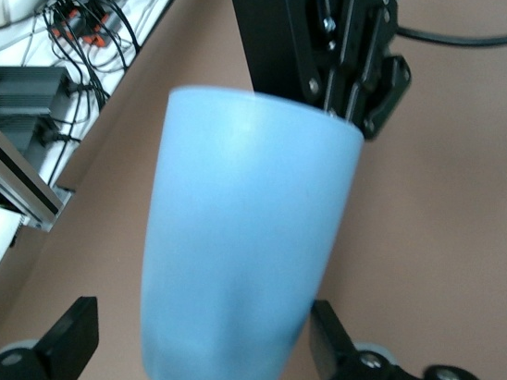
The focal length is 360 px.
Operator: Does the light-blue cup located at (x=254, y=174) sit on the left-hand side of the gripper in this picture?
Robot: no
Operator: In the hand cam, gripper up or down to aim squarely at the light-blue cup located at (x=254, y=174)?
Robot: up
